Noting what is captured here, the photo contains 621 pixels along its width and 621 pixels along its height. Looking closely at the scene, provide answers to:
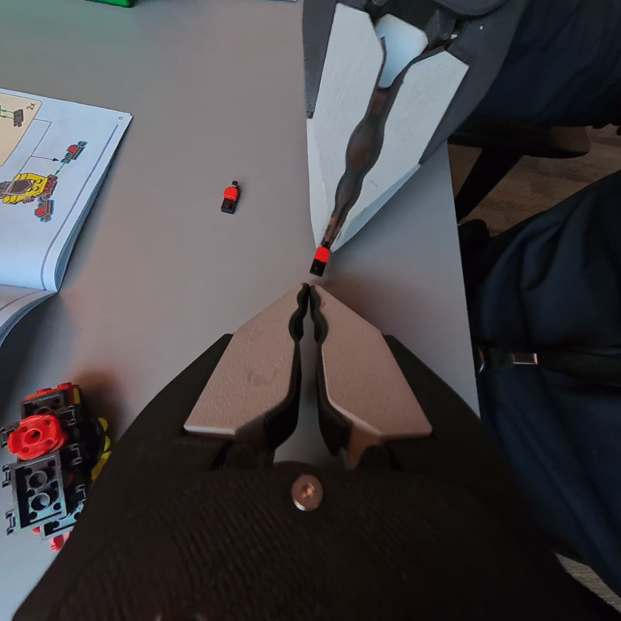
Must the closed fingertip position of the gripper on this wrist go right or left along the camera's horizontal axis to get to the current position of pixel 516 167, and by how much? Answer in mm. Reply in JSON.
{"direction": "right", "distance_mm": 961}

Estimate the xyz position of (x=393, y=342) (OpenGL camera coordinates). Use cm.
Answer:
(2.9, -1.1, -9.2)

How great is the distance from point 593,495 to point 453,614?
0.203 metres

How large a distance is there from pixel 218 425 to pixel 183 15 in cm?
32.7

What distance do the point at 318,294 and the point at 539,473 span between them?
0.211m

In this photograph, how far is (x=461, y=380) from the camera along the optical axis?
161 millimetres

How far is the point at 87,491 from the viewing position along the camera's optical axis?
108 mm

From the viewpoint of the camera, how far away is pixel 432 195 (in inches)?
7.85

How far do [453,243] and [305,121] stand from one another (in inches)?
5.79

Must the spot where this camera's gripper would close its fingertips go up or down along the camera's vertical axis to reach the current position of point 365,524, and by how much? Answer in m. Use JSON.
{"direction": "down", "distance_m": 0.052}

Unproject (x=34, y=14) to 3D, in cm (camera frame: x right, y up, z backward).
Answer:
(-20.9, 22.4, -19.7)

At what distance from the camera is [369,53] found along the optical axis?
0.373ft

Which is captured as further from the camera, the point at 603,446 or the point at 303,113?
the point at 303,113

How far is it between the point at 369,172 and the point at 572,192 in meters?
1.699

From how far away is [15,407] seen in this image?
126 mm

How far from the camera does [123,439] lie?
62mm

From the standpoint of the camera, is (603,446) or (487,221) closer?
(603,446)

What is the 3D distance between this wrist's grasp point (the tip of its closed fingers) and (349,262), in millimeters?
38

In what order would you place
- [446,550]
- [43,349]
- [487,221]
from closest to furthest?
1. [446,550]
2. [43,349]
3. [487,221]

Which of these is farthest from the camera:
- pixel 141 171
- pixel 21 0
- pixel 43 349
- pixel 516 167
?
pixel 516 167

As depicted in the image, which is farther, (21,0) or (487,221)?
(487,221)

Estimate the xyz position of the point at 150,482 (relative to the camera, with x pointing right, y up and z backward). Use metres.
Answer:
(-0.034, -0.036, -0.055)

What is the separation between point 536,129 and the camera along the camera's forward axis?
300mm

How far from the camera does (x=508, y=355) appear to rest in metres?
0.190

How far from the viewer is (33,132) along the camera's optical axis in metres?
0.169

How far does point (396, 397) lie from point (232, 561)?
0.050 metres

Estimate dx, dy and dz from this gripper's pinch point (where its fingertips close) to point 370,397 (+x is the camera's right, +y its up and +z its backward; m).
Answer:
(0.017, -0.039, 0.080)
